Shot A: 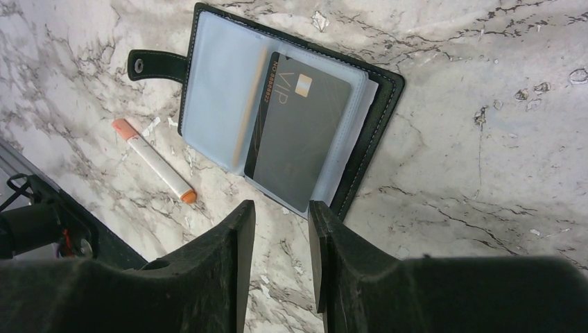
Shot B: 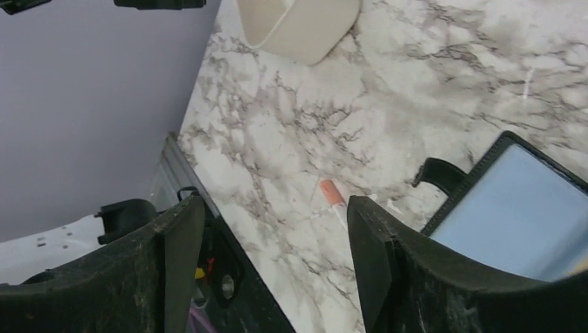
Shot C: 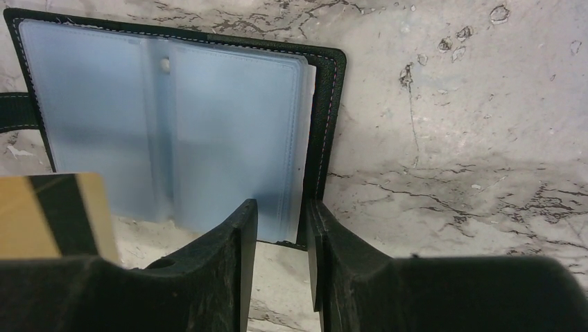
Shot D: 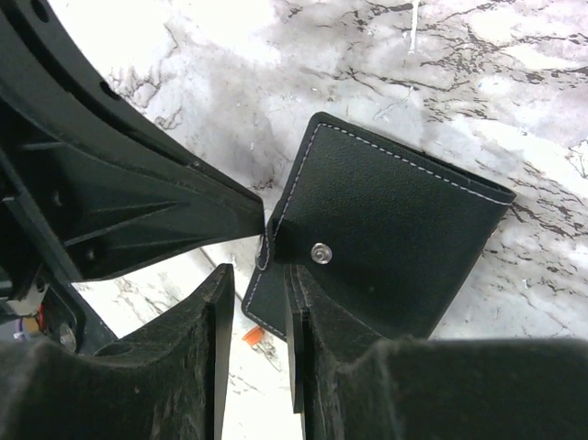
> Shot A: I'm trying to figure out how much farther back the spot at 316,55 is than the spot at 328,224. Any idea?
56 mm
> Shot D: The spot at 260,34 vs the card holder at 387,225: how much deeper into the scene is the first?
41 mm
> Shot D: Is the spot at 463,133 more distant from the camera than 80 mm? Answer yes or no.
Yes
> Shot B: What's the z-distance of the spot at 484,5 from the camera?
272 mm
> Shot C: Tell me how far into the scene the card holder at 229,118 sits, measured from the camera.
135 mm
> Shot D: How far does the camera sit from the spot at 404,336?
163 mm
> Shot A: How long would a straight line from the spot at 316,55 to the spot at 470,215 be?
115 mm
